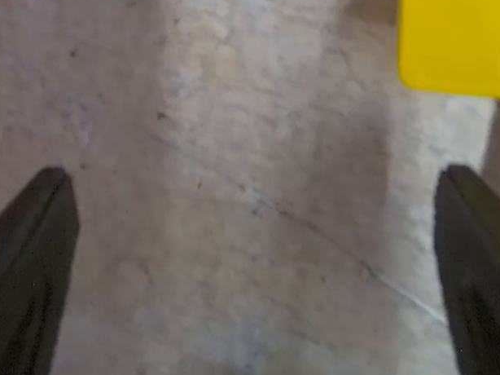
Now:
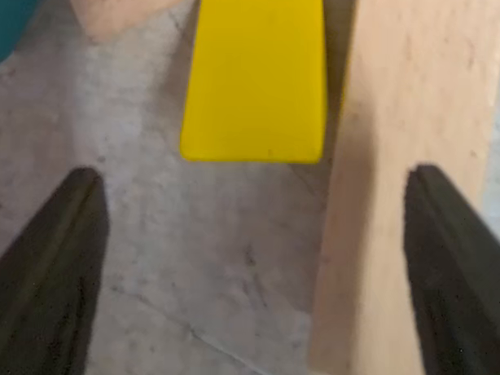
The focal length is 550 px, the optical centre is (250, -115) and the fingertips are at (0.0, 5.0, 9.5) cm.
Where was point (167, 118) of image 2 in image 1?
[354, 42]
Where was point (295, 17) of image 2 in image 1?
out of view
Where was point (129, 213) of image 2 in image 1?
[304, 138]
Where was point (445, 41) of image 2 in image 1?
out of view
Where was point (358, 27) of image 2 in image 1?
out of view
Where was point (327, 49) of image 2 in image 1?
out of view
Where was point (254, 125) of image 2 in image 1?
[481, 56]
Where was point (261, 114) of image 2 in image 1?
[490, 44]
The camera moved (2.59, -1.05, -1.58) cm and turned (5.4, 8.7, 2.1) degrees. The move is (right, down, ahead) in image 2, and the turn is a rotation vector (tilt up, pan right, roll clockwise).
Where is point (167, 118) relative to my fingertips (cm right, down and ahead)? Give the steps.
In image 1: (354, 42)
Lens distortion: small
With the camera's turn undone = (354, 42) rotated by (-5.4, -8.7, -2.1) degrees = (278, 94)
Parallax in x = 278 − 167 = 111 px
Pixels from centre = 278 − 250 = 28 px
Depth = (focal length × move right − pixels from centre × move ahead) ÷ parallax = (550 × 2.59 − 28 × (-1.58)) ÷ 111 = (1424.5 − (-44.24)) ÷ 111 = 1468.74 ÷ 111 = 13.2 cm
Right of the camera ≈ -2.0 cm
Down from the camera ≈ 5.2 cm
Offset = (right, down, depth) − fingertips = (-2.0, 5.2, 13.2) − (0.0, 5.0, 9.5) = (-2.0, 0.2, 3.7) cm
Is that point where the fingertips would close? no
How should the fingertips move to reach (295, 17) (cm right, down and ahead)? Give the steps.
In image 1: out of view, so can't triangulate
Depth by eye ≈ 12.0 cm
Right of the camera ≈ 1.0 cm
Down from the camera ≈ 2.7 cm
Offset = (right, down, depth) − fingertips = (1.0, 2.7, 12.0) − (0.0, 5.0, 9.5) = (1.0, -2.3, 2.5) cm
Is that point where the fingertips would close? no
